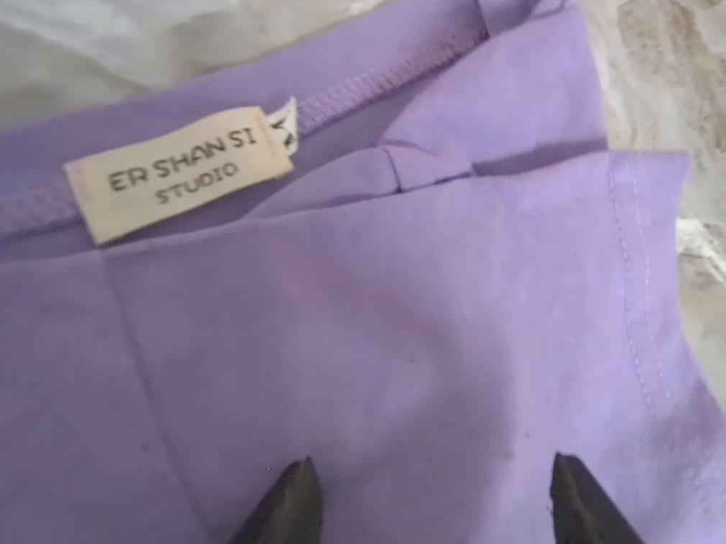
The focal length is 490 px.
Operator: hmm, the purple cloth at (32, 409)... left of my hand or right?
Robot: Left
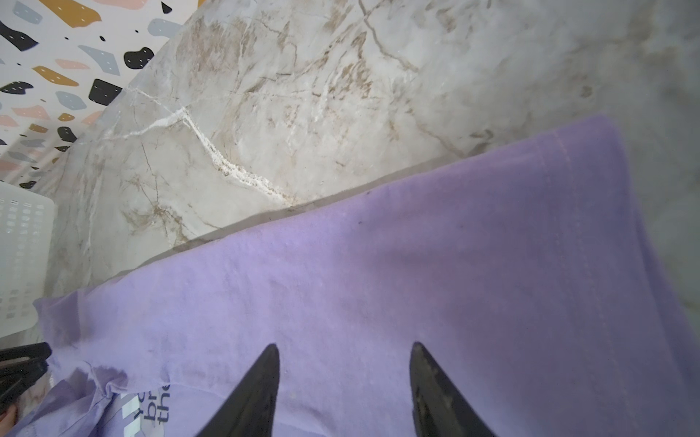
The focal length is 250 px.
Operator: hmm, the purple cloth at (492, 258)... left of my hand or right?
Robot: Right
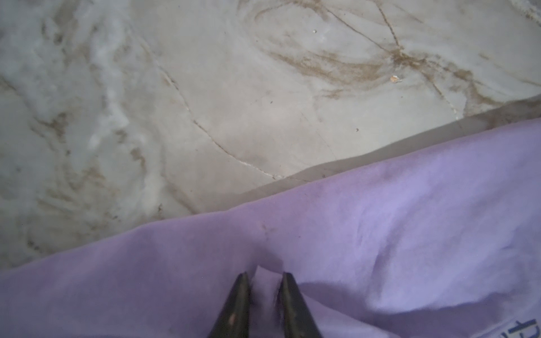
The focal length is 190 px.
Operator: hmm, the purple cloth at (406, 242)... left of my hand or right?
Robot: Right
